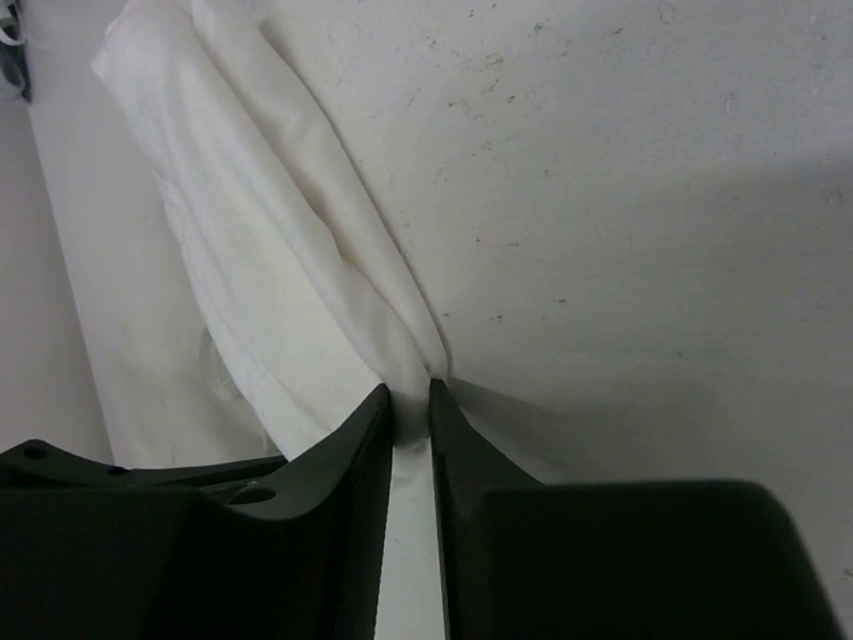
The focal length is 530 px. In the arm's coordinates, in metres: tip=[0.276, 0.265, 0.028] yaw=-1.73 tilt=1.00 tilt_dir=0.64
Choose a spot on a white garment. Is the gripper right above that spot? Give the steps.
White garment: pixel (315, 312)
Spot straight below the gripper: (411, 392)
Gap right in the image ≈ -0.029 m
Gap up in the image ≈ 0.021 m
Image right, in the arm's axes = (cos(yaw), sin(yaw)) = (cos(-1.73), sin(-1.73)) = (-0.159, -0.987)
Image up, in the arm's axes = (-sin(yaw), cos(yaw)) = (0.987, -0.159)
Move = gap right · image right + gap up · image up = -0.029 · (-0.159, -0.987) + 0.021 · (0.987, -0.159) = (0.025, 0.025) m
New position = tip + move = (0.276, 0.265) + (0.025, 0.025) = (0.301, 0.290) m
Distance to move = √(0.025² + 0.025²) = 0.035 m
Lined up (within 0.02 m)? 0.035 ≥ 0.02, so no
